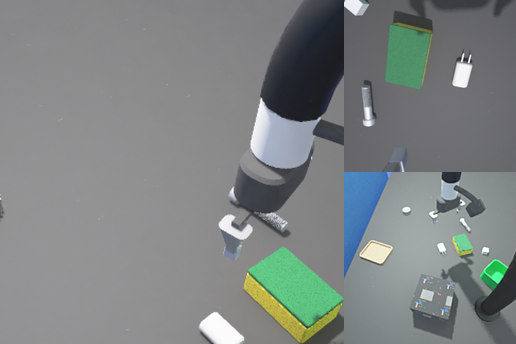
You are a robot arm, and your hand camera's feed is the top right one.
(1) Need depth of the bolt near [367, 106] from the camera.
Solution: ~34.5 centimetres
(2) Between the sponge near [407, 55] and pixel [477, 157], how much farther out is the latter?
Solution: ~13.4 centimetres
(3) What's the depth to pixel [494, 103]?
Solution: ~33.1 centimetres
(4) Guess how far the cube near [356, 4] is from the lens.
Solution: ~25.9 centimetres
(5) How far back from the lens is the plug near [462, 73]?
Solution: ~29.2 centimetres
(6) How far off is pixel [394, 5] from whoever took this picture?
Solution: ~27.3 centimetres
